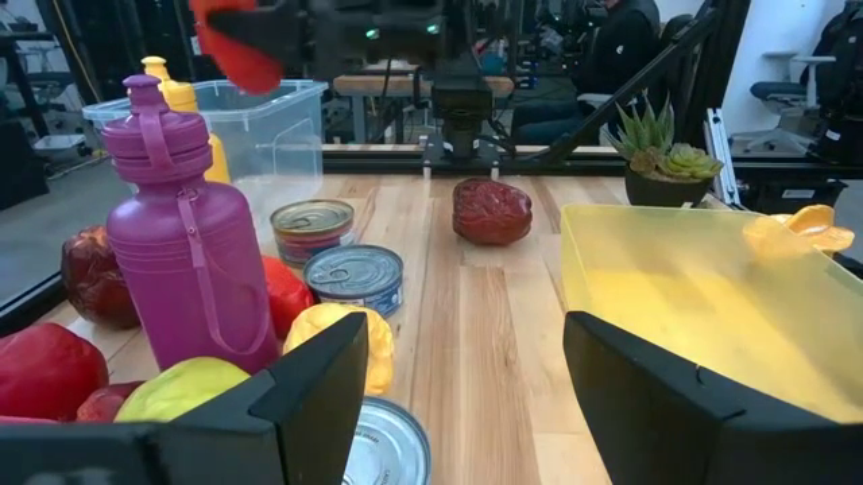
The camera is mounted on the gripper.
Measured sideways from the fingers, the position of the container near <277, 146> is 18.0 cm left.
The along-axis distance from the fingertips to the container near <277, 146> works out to 37.9 cm.
